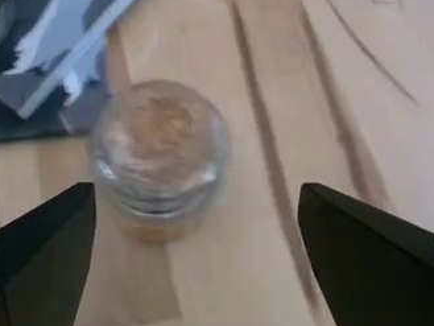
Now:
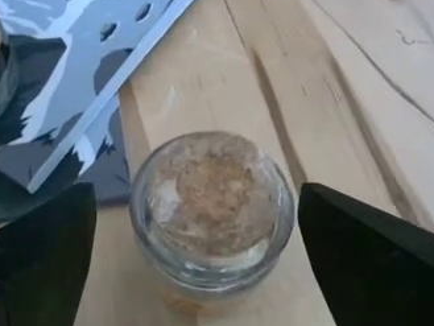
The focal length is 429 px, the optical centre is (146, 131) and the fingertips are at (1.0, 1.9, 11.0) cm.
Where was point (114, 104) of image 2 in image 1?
[101, 43]
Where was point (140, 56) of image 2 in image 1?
[127, 0]
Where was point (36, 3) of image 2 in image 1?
out of view
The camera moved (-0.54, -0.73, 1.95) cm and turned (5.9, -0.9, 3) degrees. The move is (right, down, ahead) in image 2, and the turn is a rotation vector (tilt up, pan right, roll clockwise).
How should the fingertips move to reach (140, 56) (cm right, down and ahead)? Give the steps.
Same point in image 1: (127, 0)
Lens distortion: small
With the camera's turn undone = (127, 0) rotated by (-5.9, 0.9, -3) degrees = (129, 48)
Disparity in x = 129 − 140 = -11 px
Pixels from centre = 129 − 146 = -17 px
Depth = (focal length × move right − pixels from centre × move ahead) ÷ disparity = (429 × (-0.54) − (-17) × 1.95) ÷ (-11) = (-231.66 − (-33.15)) ÷ (-11) = -198.51 ÷ (-11) = 18.0 cm
Right of the camera = (x − centre x) × depth ÷ focal length = (140 − 146) × 18.0 ÷ 429 = -0.3 cm
Down from the camera = (y − centre y) × depth ÷ focal length = (56 − 131) × 18.0 ÷ 429 = -3.1 cm
Offset = (right, down, depth) − fingertips = (-0.3, -3.1, 18.0) − (1.0, 1.9, 11.0) = (-1.3, -5.0, 7.0) cm
Between the fingers? no
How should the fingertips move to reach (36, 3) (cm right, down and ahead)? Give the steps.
Same point in image 1: out of view, so can't triangulate
Depth by eye ≈ 19.4 cm
Right of the camera = (x − centre x) × depth ÷ focal length = (36 − 146) × 19.4 ÷ 429 = -5.0 cm
Down from the camera = (y − centre y) × depth ÷ focal length = (3 − 131) × 19.4 ÷ 429 = -5.8 cm
Offset = (right, down, depth) − fingertips = (-5.0, -5.8, 19.4) − (1.0, 1.9, 11.0) = (-6.0, -7.7, 8.4) cm
Between the fingers? no
